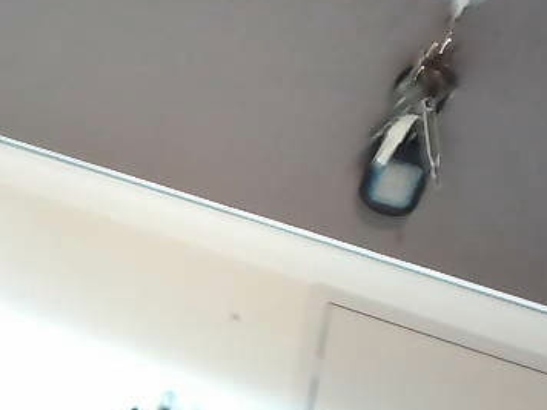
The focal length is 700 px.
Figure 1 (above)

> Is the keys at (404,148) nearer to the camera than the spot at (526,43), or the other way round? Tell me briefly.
The spot at (526,43) is in front.
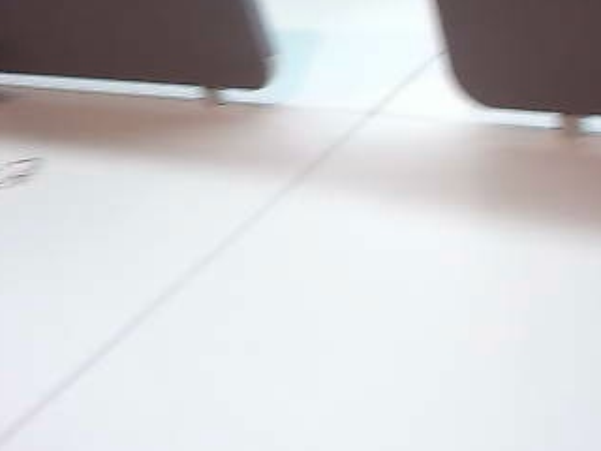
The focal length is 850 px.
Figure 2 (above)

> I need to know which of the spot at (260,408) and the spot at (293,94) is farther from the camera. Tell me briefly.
The spot at (293,94) is further away.
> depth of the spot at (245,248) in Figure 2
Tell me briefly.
It's 0.65 meters away.
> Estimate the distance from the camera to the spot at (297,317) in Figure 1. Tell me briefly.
About 0.48 meters.
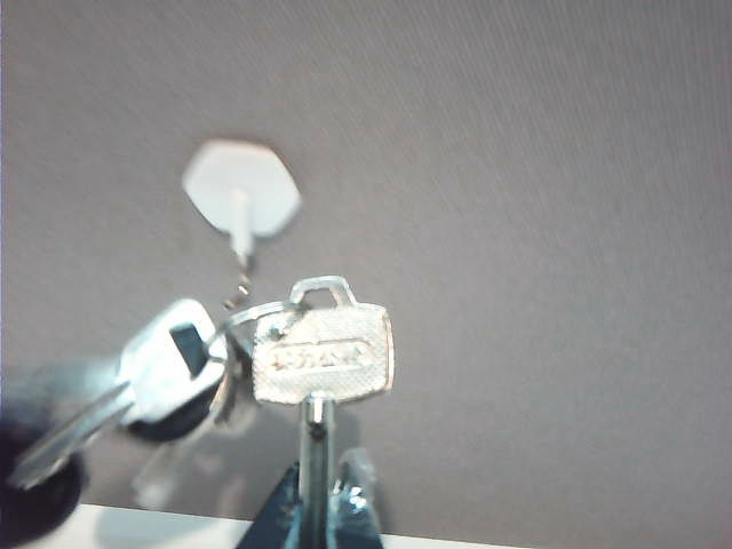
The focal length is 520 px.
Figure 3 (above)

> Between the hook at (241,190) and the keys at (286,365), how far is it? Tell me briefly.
Best guess: 0.07 meters.
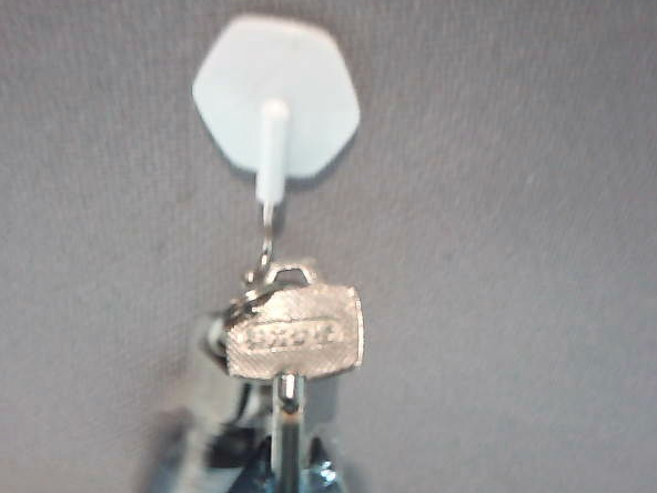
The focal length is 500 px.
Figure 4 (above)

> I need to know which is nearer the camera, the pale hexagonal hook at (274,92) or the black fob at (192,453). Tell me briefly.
That's the pale hexagonal hook.
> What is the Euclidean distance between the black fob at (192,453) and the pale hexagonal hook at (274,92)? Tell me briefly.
That's roughly 0.13 meters.
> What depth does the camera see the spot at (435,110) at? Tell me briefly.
Close to 0.10 meters.
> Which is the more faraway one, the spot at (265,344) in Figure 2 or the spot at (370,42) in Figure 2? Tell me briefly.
The more distant is the spot at (370,42) in Figure 2.
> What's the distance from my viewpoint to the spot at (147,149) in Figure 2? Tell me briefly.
Maybe 0.86 meters.
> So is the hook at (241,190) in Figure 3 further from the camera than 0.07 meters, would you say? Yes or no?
Yes
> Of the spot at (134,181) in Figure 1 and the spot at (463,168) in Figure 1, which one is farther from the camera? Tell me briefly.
The spot at (134,181) in Figure 1 is further.
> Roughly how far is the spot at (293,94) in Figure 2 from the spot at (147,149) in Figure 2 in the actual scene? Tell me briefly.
Estimated: 0.15 meters.
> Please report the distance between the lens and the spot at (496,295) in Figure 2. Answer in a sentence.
The camera is 0.52 meters from the spot at (496,295) in Figure 2.
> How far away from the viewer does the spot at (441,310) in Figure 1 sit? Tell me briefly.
It's about 0.51 meters away.
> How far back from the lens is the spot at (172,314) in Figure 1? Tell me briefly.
It's roughly 0.46 meters from the lens.
